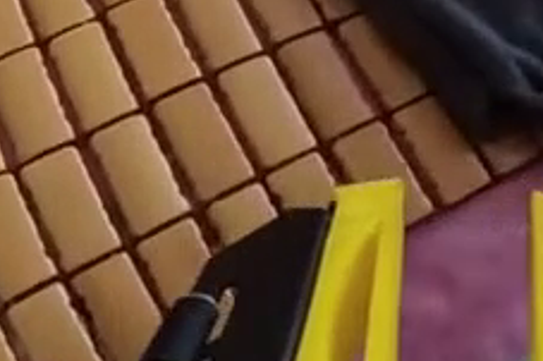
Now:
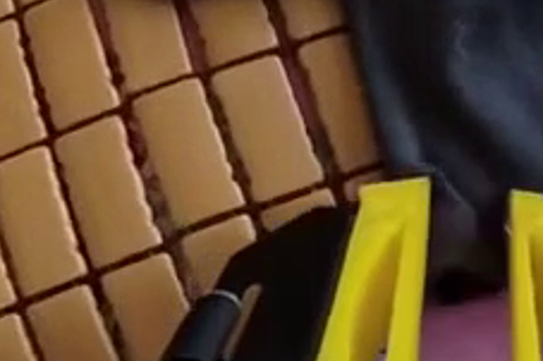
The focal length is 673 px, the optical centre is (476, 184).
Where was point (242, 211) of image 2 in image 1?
[56, 284]
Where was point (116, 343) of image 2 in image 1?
out of view
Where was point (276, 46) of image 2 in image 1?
[71, 143]
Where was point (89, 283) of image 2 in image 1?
out of view
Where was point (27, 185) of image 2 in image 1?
out of view
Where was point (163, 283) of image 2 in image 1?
out of view
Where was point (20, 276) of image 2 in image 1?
out of view
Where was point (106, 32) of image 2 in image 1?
out of view
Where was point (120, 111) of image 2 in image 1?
out of view
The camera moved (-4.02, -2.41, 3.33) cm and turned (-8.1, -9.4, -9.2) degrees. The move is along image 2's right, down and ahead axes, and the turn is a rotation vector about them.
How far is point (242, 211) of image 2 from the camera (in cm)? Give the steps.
Same point in image 1: (56, 284)
Lens distortion: too large to triangulate
Estimated depth ≈ 18.9 cm
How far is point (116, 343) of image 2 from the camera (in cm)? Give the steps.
Same point in image 1: out of view, so can't triangulate
Estimated depth ≈ 17.6 cm
